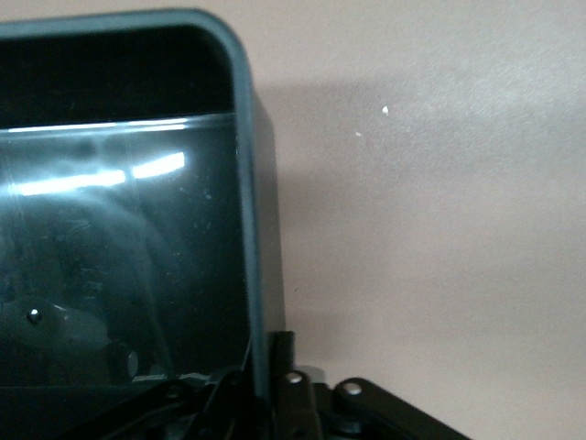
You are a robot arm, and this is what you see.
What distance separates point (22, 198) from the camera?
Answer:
Around 197 mm.
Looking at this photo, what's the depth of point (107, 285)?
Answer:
Around 204 mm.
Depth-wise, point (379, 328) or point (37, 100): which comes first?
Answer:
Point (37, 100).
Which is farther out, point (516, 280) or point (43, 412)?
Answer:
Point (43, 412).
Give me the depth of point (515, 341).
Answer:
Around 191 mm.
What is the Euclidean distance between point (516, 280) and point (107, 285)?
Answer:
Around 226 mm.
